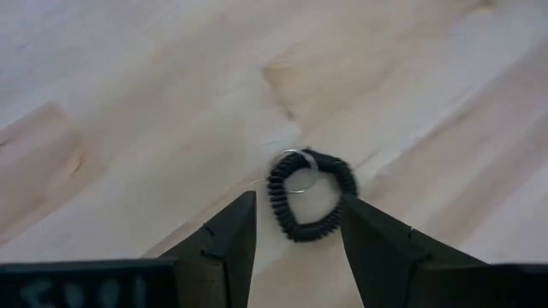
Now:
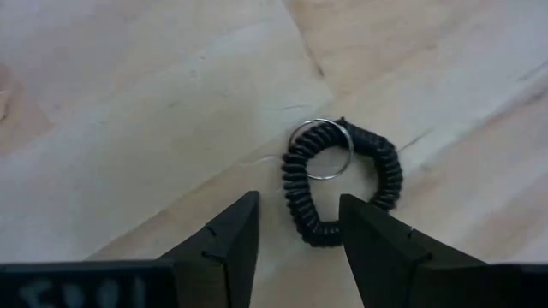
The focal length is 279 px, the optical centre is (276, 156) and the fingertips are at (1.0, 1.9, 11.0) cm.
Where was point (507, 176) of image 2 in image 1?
[446, 179]
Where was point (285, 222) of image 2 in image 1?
[273, 226]
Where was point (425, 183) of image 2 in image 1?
[379, 190]
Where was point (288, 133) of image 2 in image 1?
[270, 161]
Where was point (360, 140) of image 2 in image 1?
[323, 162]
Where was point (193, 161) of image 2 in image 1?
[204, 186]
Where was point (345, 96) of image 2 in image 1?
[310, 131]
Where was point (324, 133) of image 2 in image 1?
[295, 159]
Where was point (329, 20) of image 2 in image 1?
[293, 78]
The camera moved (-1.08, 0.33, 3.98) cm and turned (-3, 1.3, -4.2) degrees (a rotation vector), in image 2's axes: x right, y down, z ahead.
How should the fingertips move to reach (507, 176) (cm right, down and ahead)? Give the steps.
Same point in image 1: (446, 179)
Lens distortion: small
With the camera's turn undone = (446, 179) rotated by (3, -1.3, 4.2) degrees = (435, 176)
Parallax in x = 435 - 507 = -72 px
Pixels from centre = 435 - 276 = 159 px
Depth = (focal length * move right - pixels from centre * move ahead) / parallax = (279 * (-1.08) - 159 * 3.98) / (-72) = (-301.32 - 632.82) / (-72) = -934.14 / (-72) = 13.0 cm
Right of the camera = (x - centre x) * depth / focal length = (507 - 276) * 13.0 / 279 = 10.8 cm
Down from the camera = (y - centre y) * depth / focal length = (176 - 156) * 13.0 / 279 = 0.9 cm
From the fingertips = (right, down, depth) - fingertips = (10.8, 0.9, 13.0) - (1.0, 1.9, 11.0) = (9.8, -1.0, 2.0) cm
Would closing now pinch that exact spot? no
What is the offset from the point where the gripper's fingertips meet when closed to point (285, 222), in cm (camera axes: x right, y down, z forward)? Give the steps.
Same point in image 1: (273, 226)
Lens distortion: small
With the camera's turn undone = (273, 226) rotated by (3, -1.3, 4.2) degrees = (262, 210)
Parallax in x = 262 - 285 = -23 px
Pixels from centre = 262 - 276 = -14 px
Depth = (focal length * move right - pixels from centre * move ahead) / parallax = (279 * (-1.08) - (-14) * 3.98) / (-23) = (-301.32 - (-55.72)) / (-23) = -245.6 / (-23) = 10.7 cm
Right of the camera = (x - centre x) * depth / focal length = (285 - 276) * 10.7 / 279 = 0.3 cm
Down from the camera = (y - centre y) * depth / focal length = (222 - 156) * 10.7 / 279 = 2.5 cm
From the fingertips = (right, down, depth) - fingertips = (0.3, 2.5, 10.7) - (1.0, 1.9, 11.0) = (-0.7, 0.6, -0.3) cm
Would closing now pinch that exact spot? yes
